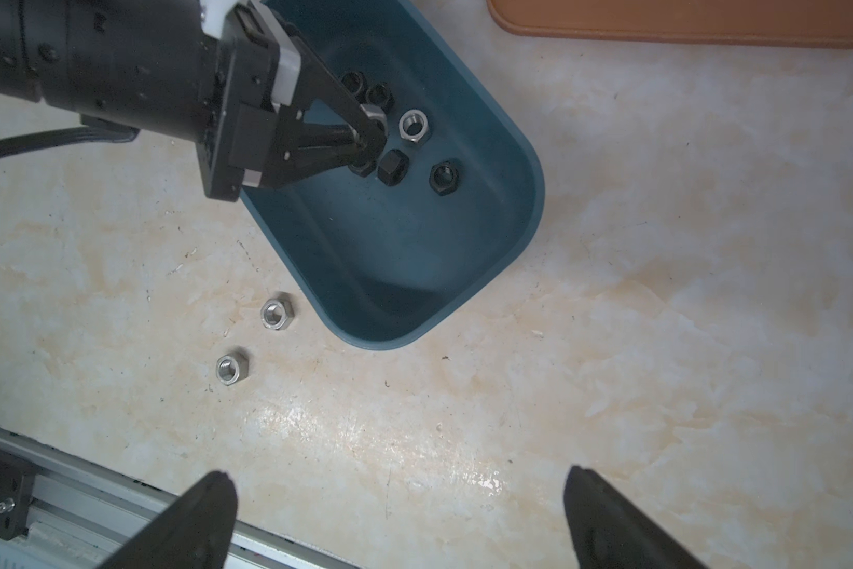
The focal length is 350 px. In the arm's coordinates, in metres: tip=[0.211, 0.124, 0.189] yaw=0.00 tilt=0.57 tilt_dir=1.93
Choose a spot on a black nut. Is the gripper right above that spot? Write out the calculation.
Black nut: pixel (393, 165)
Where the gripper would land: (454, 365)
Error right in the image ≈ -0.045 m
Error up in the image ≈ 0.144 m
Image right, in the arm's axes = (cos(yaw), sin(yaw)) = (cos(0.00), sin(0.00)) = (1.000, 0.000)
Image up, in the arm's axes = (-sin(yaw), cos(yaw)) = (0.000, 1.000)
Move = error right * image right + error up * image up = -0.045 * (1.000, 0.000) + 0.144 * (0.000, 1.000) = (-0.045, 0.144) m
Target = tip + move = (0.211, 0.124) + (-0.045, 0.144) = (0.166, 0.268) m
Distance to move = sqrt((-0.045)^2 + 0.144^2) = 0.151 m
Lined up (within 0.02 m)? 0.151 >= 0.02, so no
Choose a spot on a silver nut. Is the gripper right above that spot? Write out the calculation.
Silver nut: pixel (413, 124)
Where the gripper would land: (454, 365)
Error right in the image ≈ -0.031 m
Error up in the image ≈ 0.179 m
Image right, in the arm's axes = (cos(yaw), sin(yaw)) = (cos(0.00), sin(0.00)) = (1.000, 0.000)
Image up, in the arm's axes = (-sin(yaw), cos(yaw)) = (0.000, 1.000)
Move = error right * image right + error up * image up = -0.031 * (1.000, 0.000) + 0.179 * (0.000, 1.000) = (-0.031, 0.179) m
Target = tip + move = (0.211, 0.124) + (-0.031, 0.179) = (0.180, 0.303) m
Distance to move = sqrt((-0.031)^2 + 0.179^2) = 0.182 m
Lined up (within 0.02 m)? 0.182 >= 0.02, so no
